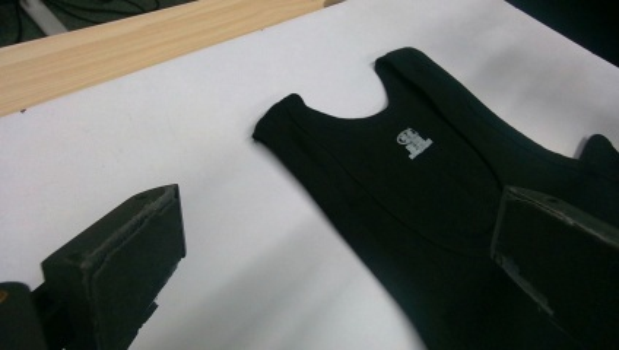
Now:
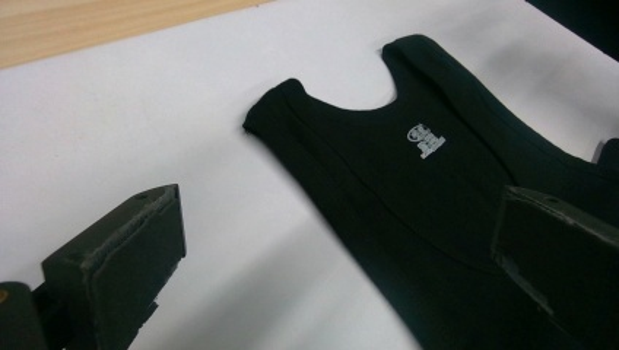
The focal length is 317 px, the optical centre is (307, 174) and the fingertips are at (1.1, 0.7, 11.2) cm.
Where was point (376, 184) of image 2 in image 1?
[368, 182]
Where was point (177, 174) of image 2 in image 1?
[199, 179]
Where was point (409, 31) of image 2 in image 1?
[400, 44]
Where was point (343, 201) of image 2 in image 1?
[340, 199]
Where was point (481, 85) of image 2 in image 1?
[466, 90]
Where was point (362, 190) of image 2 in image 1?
[356, 188]
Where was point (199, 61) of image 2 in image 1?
[213, 82]
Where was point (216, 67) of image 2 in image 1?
[228, 87]
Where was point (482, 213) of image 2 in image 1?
[465, 205]
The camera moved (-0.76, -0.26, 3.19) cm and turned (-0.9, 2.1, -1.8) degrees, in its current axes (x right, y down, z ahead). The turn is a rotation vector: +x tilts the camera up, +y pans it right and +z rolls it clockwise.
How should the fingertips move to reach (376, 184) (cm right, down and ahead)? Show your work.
Match in image 1: (368, 182)
Lens distortion: small
Corrected for the turn = (368, 182) rotated by (0.9, -2.1, 1.8) degrees = (356, 179)
Parallax in x = 356 - 376 = -20 px
Pixels from centre = 356 - 307 = 49 px
Depth = (focal length * move right - pixels from centre * move ahead) / parallax = (317 * (-0.76) - 49 * 3.19) / (-20) = (-240.92 - 156.31) / (-20) = -397.23 / (-20) = 19.9 cm
Right of the camera = (x - centre x) * depth / focal length = (376 - 307) * 19.9 / 317 = 4.3 cm
Down from the camera = (y - centre y) * depth / focal length = (184 - 174) * 19.9 / 317 = 0.6 cm
From the fingertips = (right, down, depth) - fingertips = (4.3, 0.6, 19.9) - (1.1, 0.7, 11.2) = (3.2, -0.1, 8.7) cm
If I closed now, would that point be between the fingertips? no
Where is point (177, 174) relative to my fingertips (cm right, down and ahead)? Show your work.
Match in image 1: (199, 179)
Lens distortion: small
Corrected for the turn = (199, 179) rotated by (0.9, -2.1, 1.8) degrees = (186, 170)
Parallax in x = 186 - 177 = 9 px, too small to triangulate
Depth ~ 16.6 cm
Right of the camera = (x - centre x) * depth / focal length = (177 - 307) * 16.6 / 317 = -6.8 cm
Down from the camera = (y - centre y) * depth / focal length = (174 - 174) * 16.6 / 317 = 0.0 cm
From the fingertips = (right, down, depth) - fingertips = (-6.8, 0.0, 16.6) - (1.1, 0.7, 11.2) = (-7.9, -0.7, 5.4) cm
If I closed now, would that point be between the fingertips? no
